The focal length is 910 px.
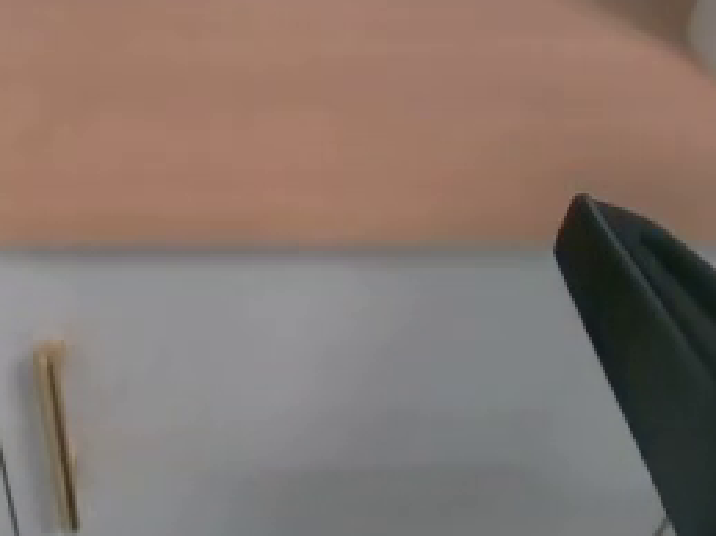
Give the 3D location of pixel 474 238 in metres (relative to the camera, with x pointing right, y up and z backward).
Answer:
(0.046, 0.012, -0.396)

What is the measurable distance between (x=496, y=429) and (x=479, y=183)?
0.172 meters

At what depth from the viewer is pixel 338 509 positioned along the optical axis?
0.566m

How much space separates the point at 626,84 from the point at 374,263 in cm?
17.8

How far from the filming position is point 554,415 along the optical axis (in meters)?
0.525

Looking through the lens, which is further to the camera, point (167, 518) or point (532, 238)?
point (167, 518)

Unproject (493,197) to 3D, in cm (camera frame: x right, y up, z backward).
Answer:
(5.5, 3.0, -40.6)

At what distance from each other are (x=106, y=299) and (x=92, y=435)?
10.9 cm

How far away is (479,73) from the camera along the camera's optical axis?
0.492 meters

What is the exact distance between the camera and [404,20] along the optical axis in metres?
0.535

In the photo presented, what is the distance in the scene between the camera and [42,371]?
403 mm

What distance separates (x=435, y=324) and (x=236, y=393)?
0.107 m

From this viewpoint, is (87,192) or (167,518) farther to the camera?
(167,518)

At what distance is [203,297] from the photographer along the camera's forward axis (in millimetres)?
414

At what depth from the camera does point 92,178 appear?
379 millimetres

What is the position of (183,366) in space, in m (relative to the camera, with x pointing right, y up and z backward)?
(-0.087, -0.049, -0.446)

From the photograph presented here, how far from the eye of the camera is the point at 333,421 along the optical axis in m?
0.499

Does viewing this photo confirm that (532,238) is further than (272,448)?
No

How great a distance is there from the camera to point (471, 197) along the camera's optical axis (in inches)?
15.88

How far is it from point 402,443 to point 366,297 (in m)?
0.126

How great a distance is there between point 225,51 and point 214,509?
27.2 cm
